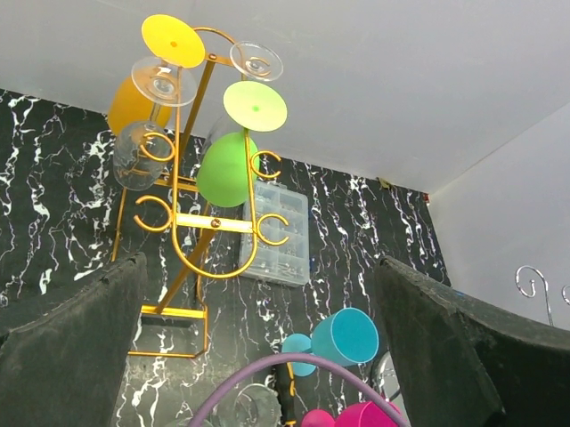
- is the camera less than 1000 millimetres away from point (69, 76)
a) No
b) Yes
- b)
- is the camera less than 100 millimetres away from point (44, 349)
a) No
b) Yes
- b)
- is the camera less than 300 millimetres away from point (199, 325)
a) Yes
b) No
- b)
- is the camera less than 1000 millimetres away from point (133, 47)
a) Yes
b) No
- a)
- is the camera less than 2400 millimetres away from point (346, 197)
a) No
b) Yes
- b)
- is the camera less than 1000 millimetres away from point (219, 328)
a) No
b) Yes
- b)
